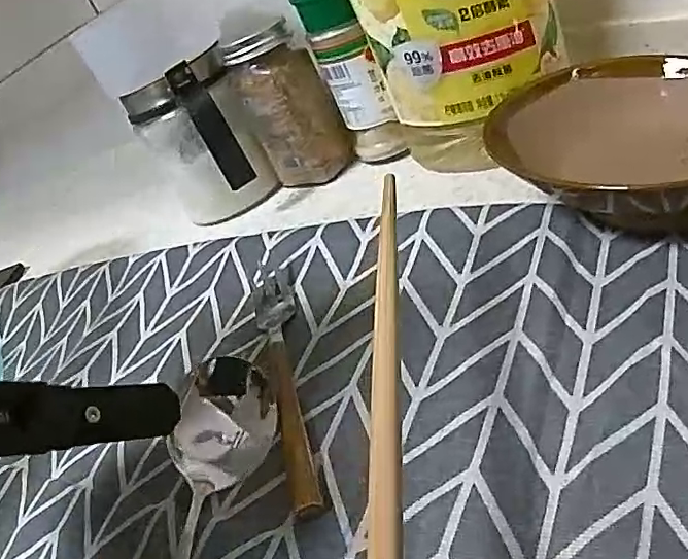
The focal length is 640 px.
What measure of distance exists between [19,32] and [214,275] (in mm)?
326

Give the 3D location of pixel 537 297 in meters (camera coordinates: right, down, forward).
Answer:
(0.071, 0.005, 0.226)

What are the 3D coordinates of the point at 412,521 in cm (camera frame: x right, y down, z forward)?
(2.0, 7.0, 17.3)

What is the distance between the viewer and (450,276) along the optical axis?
0.26 meters

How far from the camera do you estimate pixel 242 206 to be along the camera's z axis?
15.58 inches

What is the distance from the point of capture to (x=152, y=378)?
287mm

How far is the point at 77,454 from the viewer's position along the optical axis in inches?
10.52

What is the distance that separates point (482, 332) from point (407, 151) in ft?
0.59

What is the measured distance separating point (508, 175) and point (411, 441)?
0.549 feet

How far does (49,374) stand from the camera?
338 mm

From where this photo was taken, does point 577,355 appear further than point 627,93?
No

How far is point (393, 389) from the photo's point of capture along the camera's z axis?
0.511ft

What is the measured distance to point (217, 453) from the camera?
0.21 m

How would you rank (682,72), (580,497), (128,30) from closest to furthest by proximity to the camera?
(580,497) → (682,72) → (128,30)

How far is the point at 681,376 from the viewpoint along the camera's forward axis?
0.568 feet

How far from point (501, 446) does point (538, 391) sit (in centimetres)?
2.3

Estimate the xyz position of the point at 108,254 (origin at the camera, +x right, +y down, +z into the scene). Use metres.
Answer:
(-0.175, -0.024, 0.451)

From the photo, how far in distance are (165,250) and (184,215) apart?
6.6 cm

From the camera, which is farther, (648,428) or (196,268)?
(196,268)

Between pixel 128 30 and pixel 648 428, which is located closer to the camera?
pixel 648 428

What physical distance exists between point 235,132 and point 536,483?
26.5cm

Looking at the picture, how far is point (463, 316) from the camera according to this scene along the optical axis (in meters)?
0.23

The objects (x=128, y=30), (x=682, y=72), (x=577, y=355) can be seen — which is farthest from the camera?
(x=128, y=30)
